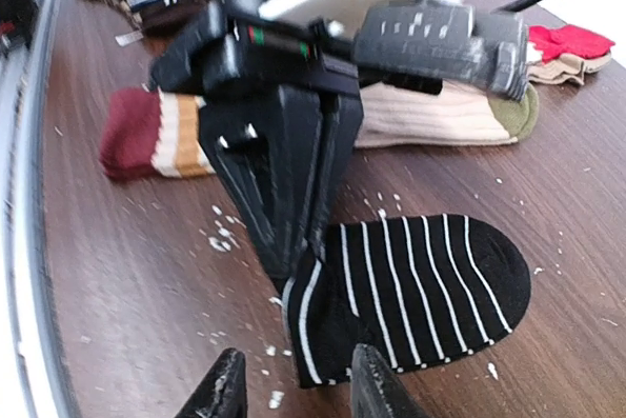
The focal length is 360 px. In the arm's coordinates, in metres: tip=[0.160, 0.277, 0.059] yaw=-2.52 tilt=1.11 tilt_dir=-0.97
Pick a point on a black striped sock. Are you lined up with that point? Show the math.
Black striped sock: pixel (428, 290)
Where the gripper would land, going straight down: (293, 384)
Error right in the image ≈ 0.066 m
Error up in the image ≈ 0.041 m
Image right, in the arm's axes = (cos(yaw), sin(yaw)) = (cos(-2.52), sin(-2.52)) = (-0.813, -0.582)
Image up, in the arm's axes = (-sin(yaw), cos(yaw)) = (0.582, -0.813)
Move = error right × image right + error up × image up = 0.066 × (-0.813, -0.582) + 0.041 × (0.582, -0.813) = (-0.030, -0.072) m
New position = tip + move = (0.160, 0.277) + (-0.030, -0.072) = (0.130, 0.205) m
Distance to move = √((-0.030)² + (-0.072)²) = 0.078 m
Lined up (within 0.02 m)? 0.078 ≥ 0.02, so no
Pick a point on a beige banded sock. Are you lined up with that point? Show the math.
Beige banded sock: pixel (568, 68)
Where the gripper would land, going straight down: (293, 384)
Error right in the image ≈ 0.291 m
Error up in the image ≈ 0.249 m
Image right, in the arm's axes = (cos(yaw), sin(yaw)) = (cos(-2.52), sin(-2.52)) = (-0.813, -0.582)
Image up, in the arm's axes = (-sin(yaw), cos(yaw)) = (0.582, -0.813)
Move = error right × image right + error up × image up = 0.291 × (-0.813, -0.582) + 0.249 × (0.582, -0.813) = (-0.092, -0.372) m
New position = tip + move = (0.160, 0.277) + (-0.092, -0.372) = (0.068, -0.095) m
Distance to move = √((-0.092)² + (-0.372)²) = 0.383 m
Lined up (within 0.02 m)? 0.383 ≥ 0.02, so no
